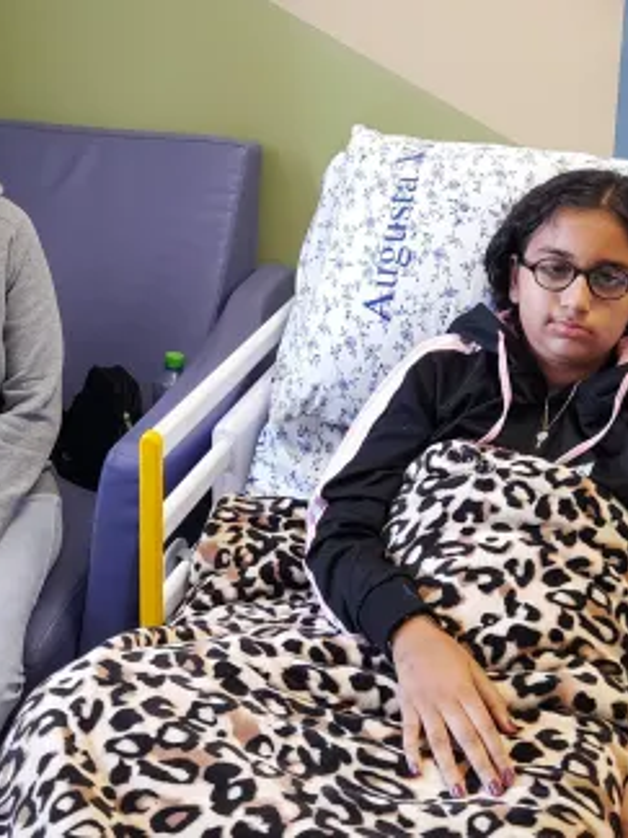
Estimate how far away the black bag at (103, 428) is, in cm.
208.0
